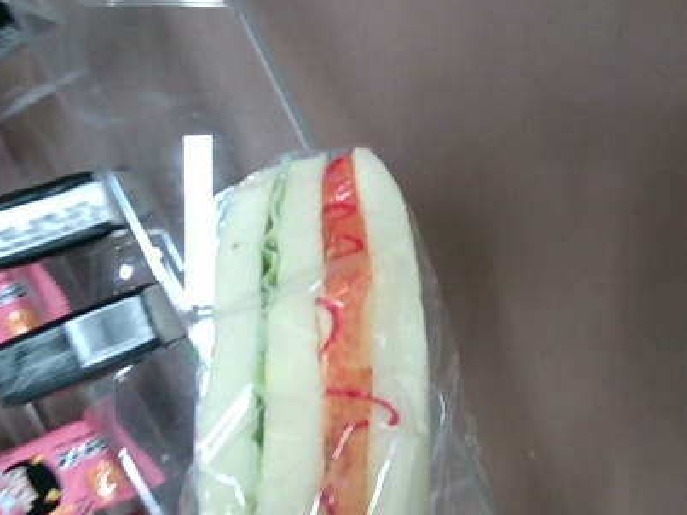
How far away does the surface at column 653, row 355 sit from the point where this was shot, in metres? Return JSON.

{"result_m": 0.399}

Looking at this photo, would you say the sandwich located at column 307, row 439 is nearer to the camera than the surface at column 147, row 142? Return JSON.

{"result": true}

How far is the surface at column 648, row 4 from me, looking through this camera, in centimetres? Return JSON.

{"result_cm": 38.2}

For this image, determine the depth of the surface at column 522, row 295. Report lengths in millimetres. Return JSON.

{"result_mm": 399}

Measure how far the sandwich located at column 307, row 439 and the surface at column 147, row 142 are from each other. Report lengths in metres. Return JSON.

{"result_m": 0.312}

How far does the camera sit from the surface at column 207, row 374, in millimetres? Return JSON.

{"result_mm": 147}

